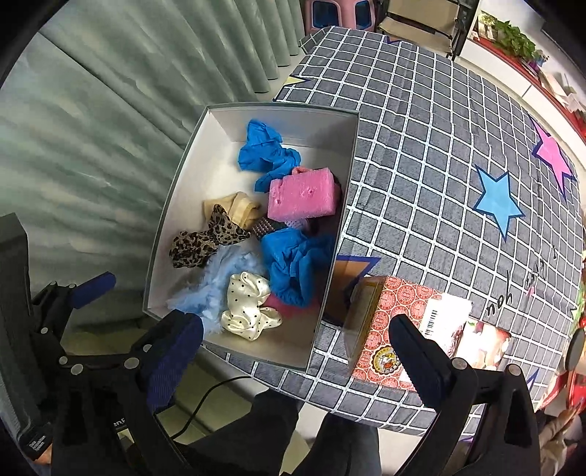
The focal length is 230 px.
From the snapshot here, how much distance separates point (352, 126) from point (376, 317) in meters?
0.221

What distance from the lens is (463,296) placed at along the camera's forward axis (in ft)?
0.836

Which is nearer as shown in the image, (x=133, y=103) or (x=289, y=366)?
(x=289, y=366)

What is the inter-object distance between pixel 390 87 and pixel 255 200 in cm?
32.3

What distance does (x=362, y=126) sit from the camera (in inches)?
12.08

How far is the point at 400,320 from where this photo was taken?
93 mm

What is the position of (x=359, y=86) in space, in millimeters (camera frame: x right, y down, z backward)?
(116, -293, -316)

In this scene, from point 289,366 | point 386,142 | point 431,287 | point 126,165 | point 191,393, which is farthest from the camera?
point 191,393

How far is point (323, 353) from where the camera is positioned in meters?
0.277

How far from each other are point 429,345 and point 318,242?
18.0 centimetres

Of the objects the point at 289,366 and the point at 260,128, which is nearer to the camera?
the point at 289,366

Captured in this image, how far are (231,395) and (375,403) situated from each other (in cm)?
65.3

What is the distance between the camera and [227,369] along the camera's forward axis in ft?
2.606

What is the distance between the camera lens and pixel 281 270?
235 millimetres

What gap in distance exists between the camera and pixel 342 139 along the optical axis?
274mm

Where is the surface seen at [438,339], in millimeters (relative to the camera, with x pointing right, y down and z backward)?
(101, 64, -127)

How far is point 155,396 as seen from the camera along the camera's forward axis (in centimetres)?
5.5

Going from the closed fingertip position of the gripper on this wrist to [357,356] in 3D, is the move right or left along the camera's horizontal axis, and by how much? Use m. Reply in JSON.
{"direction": "right", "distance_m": 0.042}

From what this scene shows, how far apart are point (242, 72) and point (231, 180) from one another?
2.610ft

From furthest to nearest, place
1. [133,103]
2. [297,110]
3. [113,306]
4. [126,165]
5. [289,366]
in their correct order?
1. [113,306]
2. [126,165]
3. [133,103]
4. [297,110]
5. [289,366]

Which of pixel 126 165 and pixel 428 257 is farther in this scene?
pixel 126 165

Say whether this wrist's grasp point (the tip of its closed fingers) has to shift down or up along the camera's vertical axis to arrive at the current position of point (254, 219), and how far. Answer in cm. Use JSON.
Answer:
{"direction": "up", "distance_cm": 7.6}

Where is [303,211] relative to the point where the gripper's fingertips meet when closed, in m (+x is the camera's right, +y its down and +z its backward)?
(0.008, -0.075, -0.095)

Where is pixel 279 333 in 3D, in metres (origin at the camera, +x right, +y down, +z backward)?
(-0.020, 0.108, -0.278)

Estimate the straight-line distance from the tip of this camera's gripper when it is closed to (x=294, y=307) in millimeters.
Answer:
149

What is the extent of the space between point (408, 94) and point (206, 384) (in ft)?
3.380

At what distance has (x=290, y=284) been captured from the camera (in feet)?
0.808
